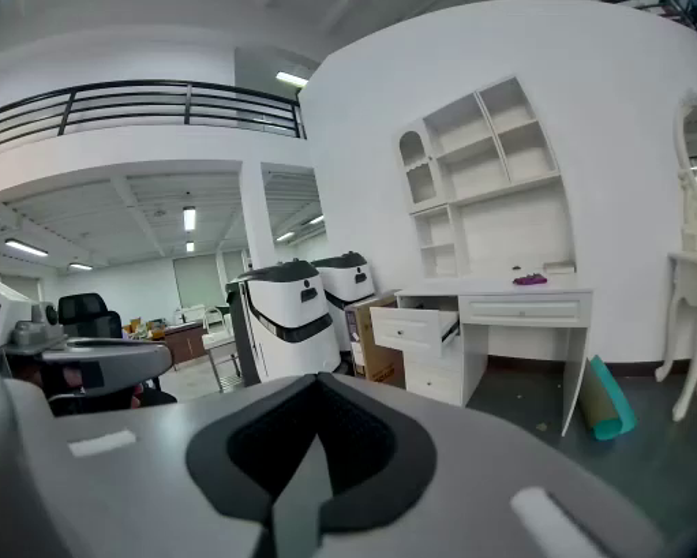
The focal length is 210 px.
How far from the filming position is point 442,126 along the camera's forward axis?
4.211 ft

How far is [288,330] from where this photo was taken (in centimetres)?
119.6

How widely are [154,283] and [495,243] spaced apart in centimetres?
738.2

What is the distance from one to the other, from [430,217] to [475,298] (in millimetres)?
899

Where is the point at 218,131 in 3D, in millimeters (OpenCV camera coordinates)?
(-1378, -1622, 1686)

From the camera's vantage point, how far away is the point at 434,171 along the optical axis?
1240mm

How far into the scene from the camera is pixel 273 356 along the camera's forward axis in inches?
46.72

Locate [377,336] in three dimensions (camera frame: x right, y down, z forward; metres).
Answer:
(0.158, 0.311, 1.102)

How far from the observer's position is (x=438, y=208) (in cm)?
130.5

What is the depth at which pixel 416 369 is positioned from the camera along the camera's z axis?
4.087 feet

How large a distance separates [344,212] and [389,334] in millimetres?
1662

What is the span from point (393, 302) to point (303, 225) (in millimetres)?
4300

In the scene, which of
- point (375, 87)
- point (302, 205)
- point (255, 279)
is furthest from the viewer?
point (302, 205)

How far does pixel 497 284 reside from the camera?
0.951 m

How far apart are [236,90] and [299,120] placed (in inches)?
40.08

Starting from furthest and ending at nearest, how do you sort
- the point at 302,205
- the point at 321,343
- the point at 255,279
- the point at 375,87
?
the point at 302,205
the point at 375,87
the point at 321,343
the point at 255,279

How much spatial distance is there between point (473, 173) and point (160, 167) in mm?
2824

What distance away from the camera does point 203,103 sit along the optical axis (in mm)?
1706

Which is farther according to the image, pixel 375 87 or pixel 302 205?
pixel 302 205

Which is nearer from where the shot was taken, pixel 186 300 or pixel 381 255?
pixel 381 255

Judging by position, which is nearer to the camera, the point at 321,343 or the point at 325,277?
the point at 321,343

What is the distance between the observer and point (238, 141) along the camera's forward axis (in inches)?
72.43

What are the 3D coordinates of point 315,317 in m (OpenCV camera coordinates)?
(-0.220, 0.261, 1.370)
